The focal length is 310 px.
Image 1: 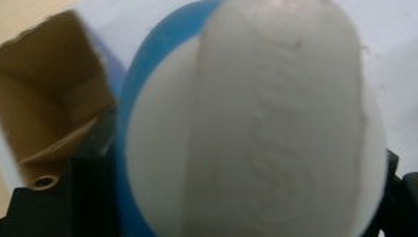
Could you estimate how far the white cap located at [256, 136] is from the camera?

I'd estimate 0.058 m.

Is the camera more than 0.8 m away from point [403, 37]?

no

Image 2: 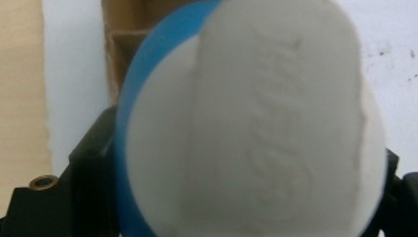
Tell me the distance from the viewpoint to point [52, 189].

Around 0.068 m.

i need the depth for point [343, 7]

Roughly 0.339 m.

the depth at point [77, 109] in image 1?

Close to 0.400 m.

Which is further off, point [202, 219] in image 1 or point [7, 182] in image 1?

That's point [7, 182] in image 1.

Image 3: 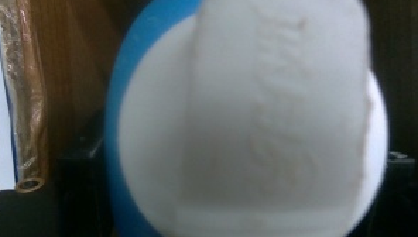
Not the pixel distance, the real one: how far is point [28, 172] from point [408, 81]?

0.093 m

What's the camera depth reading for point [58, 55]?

Estimated at 0.079 m.

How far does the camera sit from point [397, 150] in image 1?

I'd estimate 0.406 m.

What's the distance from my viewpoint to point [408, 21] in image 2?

It's roughly 0.339 m from the lens.

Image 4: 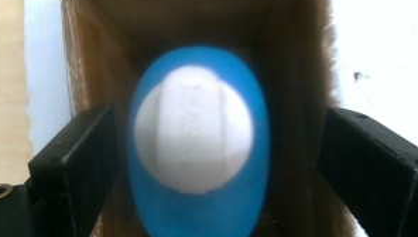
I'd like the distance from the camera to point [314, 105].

Point [314, 105] sits about 0.126 m away.

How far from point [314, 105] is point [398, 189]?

Somewhere around 0.059 m.

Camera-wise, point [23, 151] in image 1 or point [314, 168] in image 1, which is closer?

The nearer one is point [314, 168] in image 1.

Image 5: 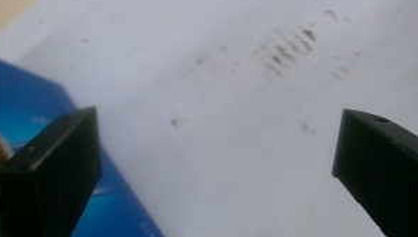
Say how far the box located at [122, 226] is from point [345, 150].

I'd say 0.227 m.

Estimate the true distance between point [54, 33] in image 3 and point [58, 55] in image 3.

~0.006 m

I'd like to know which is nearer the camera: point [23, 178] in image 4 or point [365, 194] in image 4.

Looks like point [365, 194] in image 4.

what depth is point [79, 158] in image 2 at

Point [79, 158] in image 2 sits about 0.073 m away.

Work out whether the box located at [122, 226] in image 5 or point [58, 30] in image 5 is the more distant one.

It would be point [58, 30] in image 5.

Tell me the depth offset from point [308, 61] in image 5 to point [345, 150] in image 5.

Something like -0.242 m.

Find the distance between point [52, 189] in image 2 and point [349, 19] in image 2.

Close to 0.351 m.

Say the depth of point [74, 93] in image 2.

About 0.332 m from the camera.

